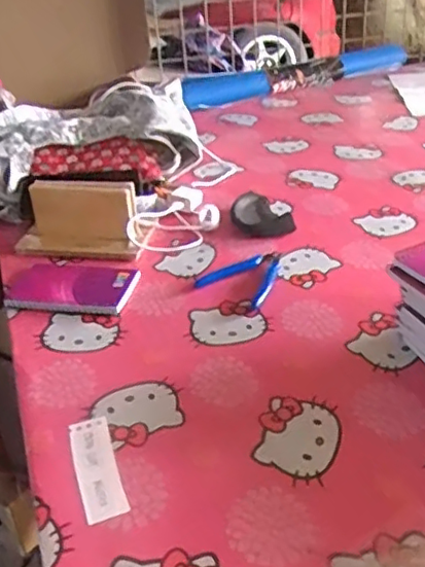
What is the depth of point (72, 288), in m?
0.725
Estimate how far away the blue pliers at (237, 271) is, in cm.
74.1
